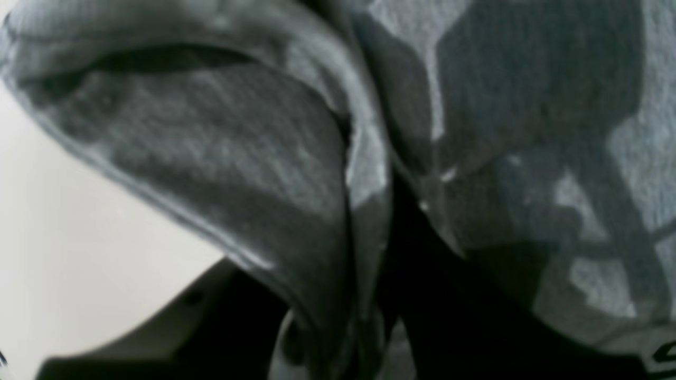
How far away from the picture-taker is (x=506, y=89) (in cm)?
7.4

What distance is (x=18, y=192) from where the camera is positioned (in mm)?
177

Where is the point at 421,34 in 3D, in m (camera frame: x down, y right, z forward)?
(-0.041, 0.020, 0.073)

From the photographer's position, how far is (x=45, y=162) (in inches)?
6.16

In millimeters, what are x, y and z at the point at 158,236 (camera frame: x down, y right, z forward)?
(24, -105, 162)

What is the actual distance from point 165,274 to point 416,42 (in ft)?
0.611

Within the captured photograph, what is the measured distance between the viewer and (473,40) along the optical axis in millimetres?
71

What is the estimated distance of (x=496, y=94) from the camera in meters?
0.075

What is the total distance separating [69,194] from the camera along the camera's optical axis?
164mm

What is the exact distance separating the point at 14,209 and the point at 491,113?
11.17 inches

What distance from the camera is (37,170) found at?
0.162m

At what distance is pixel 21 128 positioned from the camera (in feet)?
0.488

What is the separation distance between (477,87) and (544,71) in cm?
1.6

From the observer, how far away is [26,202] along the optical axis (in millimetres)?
180

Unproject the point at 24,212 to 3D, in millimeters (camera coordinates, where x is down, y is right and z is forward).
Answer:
(13, -211, 186)
